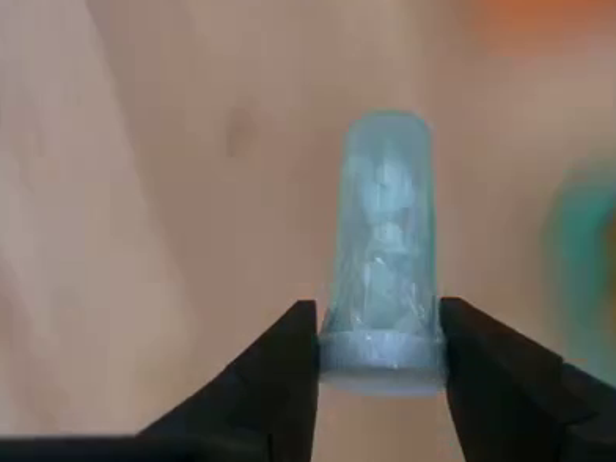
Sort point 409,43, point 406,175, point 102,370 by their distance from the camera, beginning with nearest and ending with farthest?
1. point 406,175
2. point 409,43
3. point 102,370

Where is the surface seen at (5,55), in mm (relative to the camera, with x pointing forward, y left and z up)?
(263, 150, 87)

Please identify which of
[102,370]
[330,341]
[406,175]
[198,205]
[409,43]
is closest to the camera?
[330,341]

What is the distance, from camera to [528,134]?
236mm

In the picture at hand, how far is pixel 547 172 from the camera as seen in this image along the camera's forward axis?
23.8 centimetres

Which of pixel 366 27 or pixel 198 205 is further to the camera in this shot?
pixel 198 205

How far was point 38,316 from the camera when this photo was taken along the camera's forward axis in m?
0.288

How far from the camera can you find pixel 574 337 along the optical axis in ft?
0.820

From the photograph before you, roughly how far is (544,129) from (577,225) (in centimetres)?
4.9

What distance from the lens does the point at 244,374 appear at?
0.234ft

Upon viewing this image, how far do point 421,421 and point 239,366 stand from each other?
0.224 m

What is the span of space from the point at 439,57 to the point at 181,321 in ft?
0.612

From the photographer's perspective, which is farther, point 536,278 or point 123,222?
point 123,222

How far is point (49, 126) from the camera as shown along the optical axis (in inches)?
10.50

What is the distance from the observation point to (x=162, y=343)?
0.922 ft

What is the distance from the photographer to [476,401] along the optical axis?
82 mm

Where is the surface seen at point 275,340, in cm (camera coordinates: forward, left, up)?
(8.4, 0.5, -1.8)

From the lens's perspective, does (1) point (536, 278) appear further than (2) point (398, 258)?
Yes

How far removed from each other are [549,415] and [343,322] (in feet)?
0.151

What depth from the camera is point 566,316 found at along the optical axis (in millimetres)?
249

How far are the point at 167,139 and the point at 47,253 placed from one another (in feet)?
0.302

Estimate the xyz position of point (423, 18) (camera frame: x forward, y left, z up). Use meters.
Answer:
(0.233, -0.053, 0.098)

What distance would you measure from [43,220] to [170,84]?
0.101m
